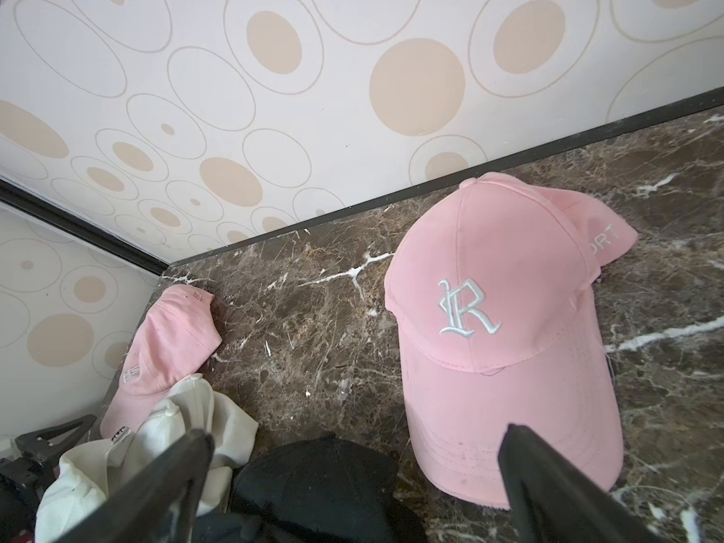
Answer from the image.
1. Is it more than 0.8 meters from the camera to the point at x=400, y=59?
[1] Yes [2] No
2
